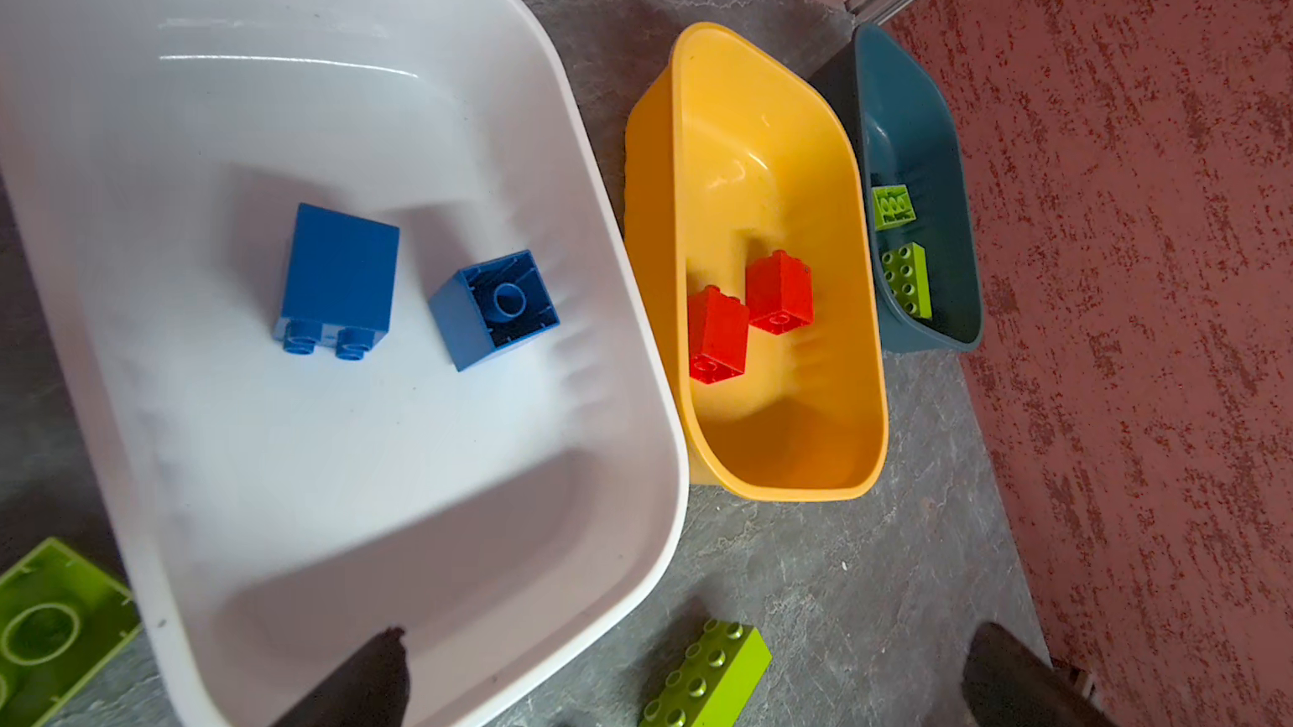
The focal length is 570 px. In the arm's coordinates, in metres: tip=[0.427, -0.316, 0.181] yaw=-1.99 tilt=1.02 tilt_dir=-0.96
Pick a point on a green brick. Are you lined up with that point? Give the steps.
Green brick: at (690, 719)
Where the gripper would land if lowered vertically: (402, 608)
Offset right in the picture ≈ 0.121 m
Offset up in the picture ≈ -0.048 m
Picture right, in the arm's axes = (cos(yaw), sin(yaw)) = (cos(-1.99), sin(-1.99)) = (-0.407, -0.913)
Picture up, in the arm's axes = (-sin(yaw), cos(yaw)) = (0.913, -0.407)
Move = offset right × picture right + offset up × picture up = 0.121 × (-0.407, -0.913) + (-0.048) × (0.913, -0.407) = (-0.093, -0.091) m
Goal = tip + move = (0.427, -0.316) + (-0.093, -0.091) = (0.334, -0.407) m
Length of the move = √((-0.093)² + (-0.091)²) = 0.130 m
Lined up (within 0.02 m)? 0.130 ≥ 0.02, so no
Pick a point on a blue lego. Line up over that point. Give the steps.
Blue lego: at (344, 250)
Where the gripper would land if lowered vertically: (402, 608)
Offset right in the picture ≈ -0.046 m
Offset up in the picture ≈ 0.110 m
Picture right, in the arm's axes = (cos(yaw), sin(yaw)) = (cos(-1.99), sin(-1.99)) = (-0.407, -0.913)
Picture up, in the arm's axes = (-sin(yaw), cos(yaw)) = (0.913, -0.407)
Move = offset right × picture right + offset up × picture up = -0.046 × (-0.407, -0.913) + 0.110 × (0.913, -0.407) = (0.119, -0.003) m
Goal = tip + move = (0.427, -0.316) + (0.119, -0.003) = (0.546, -0.319) m
Length of the move = √(0.119² + (-0.003)²) = 0.119 m
Already lined up (within 0.02 m)? 0.119 ≥ 0.02, so no
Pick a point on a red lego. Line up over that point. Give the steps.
Red lego: at (774, 278)
Where the gripper would land if lowered vertically: (402, 608)
Offset right in the picture ≈ 0.188 m
Offset up in the picture ≈ 0.172 m
Picture right, in the arm's axes = (cos(yaw), sin(yaw)) = (cos(-1.99), sin(-1.99)) = (-0.407, -0.913)
Picture up, in the arm's axes = (-sin(yaw), cos(yaw)) = (0.913, -0.407)
Move = offset right × picture right + offset up × picture up = 0.188 × (-0.407, -0.913) + 0.172 × (0.913, -0.407) = (0.081, -0.242) m
Goal = tip + move = (0.427, -0.316) + (0.081, -0.242) = (0.508, -0.558) m
Length of the move = √(0.081² + (-0.242)²) = 0.255 m
Already lined up (within 0.02 m)? 0.255 ≥ 0.02, so no
